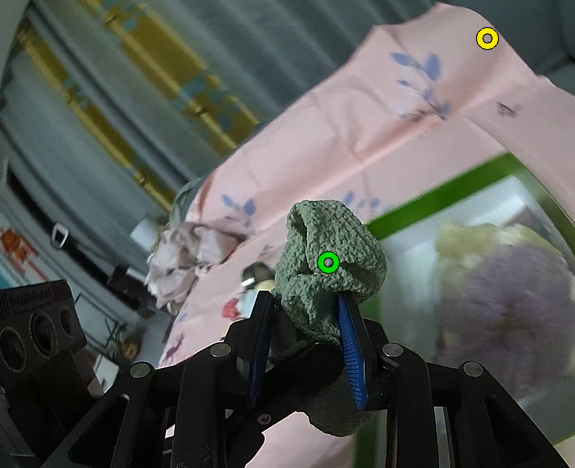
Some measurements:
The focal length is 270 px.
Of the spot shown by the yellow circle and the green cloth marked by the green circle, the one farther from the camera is the spot shown by the yellow circle.
